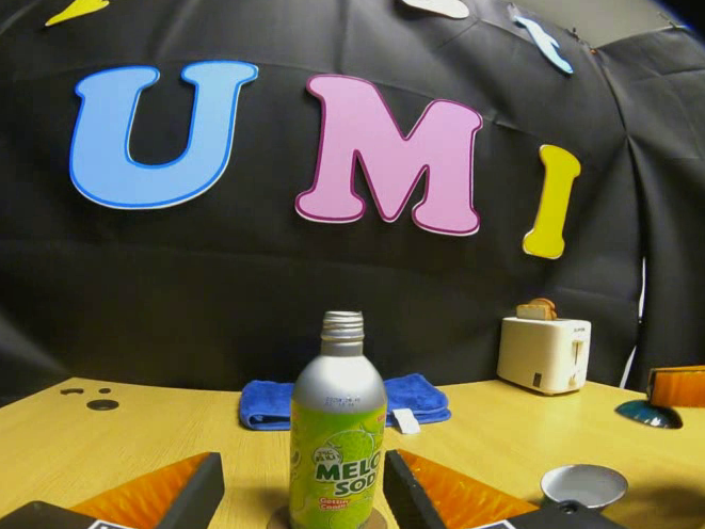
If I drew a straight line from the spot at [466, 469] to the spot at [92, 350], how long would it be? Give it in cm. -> Close to 60.8 centimetres.
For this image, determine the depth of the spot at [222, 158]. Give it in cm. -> Approximately 48.3 centimetres.
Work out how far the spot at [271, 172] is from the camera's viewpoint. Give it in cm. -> Roughly 50.8 centimetres from the viewpoint.
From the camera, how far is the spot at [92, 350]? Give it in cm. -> Maybe 44.7 centimetres.
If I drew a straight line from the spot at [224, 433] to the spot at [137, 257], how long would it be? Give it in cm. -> It's about 33.6 centimetres.
